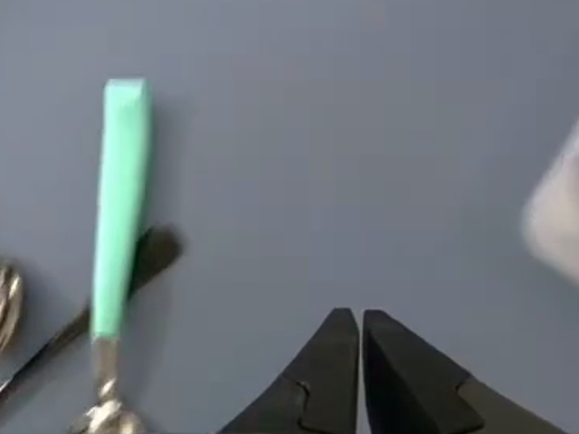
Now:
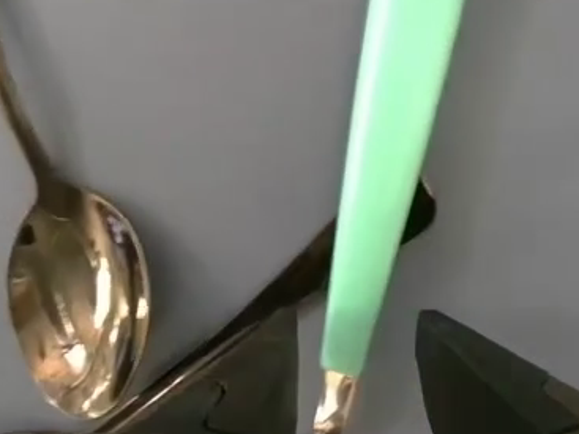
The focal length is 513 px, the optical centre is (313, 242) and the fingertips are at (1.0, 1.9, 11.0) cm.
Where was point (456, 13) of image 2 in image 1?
[146, 144]
